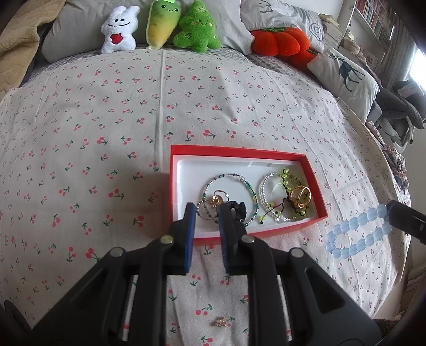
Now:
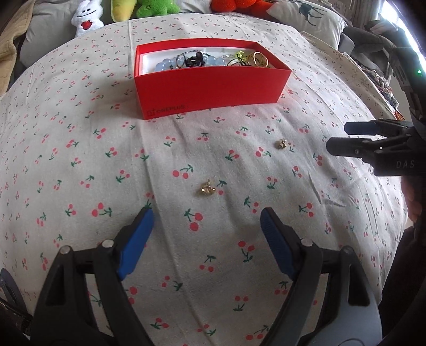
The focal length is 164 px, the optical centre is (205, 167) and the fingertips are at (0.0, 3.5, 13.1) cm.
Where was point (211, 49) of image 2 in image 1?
[257, 163]
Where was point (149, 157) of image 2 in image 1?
[177, 299]
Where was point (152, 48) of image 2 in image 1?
[188, 150]
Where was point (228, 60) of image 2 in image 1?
[272, 183]
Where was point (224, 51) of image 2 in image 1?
[269, 165]
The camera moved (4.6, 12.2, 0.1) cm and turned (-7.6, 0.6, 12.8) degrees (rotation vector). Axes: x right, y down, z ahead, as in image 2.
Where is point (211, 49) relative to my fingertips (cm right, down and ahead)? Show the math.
Same point in image 1: (257, 163)
Lens distortion: too large to triangulate
Depth: about 18.5 cm
Right of the camera: about 0.8 cm
Down from the camera: about -16.3 cm
Offset = (right, down, depth) - fingertips = (0.8, -16.3, 18.5) - (0.0, 3.5, 13.1) = (0.8, -19.8, 5.4) cm
Between the fingers? no
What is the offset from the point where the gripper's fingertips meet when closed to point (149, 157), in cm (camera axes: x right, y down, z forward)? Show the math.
Same point in image 1: (177, 299)
Lens distortion: too large to triangulate
Depth: about 13.7 cm
Right of the camera: about -4.9 cm
Down from the camera: about -0.9 cm
Offset = (right, down, depth) - fingertips = (-4.9, -0.9, 13.7) - (0.0, 3.5, 13.1) = (-4.9, -4.4, 0.6) cm
Between the fingers? no
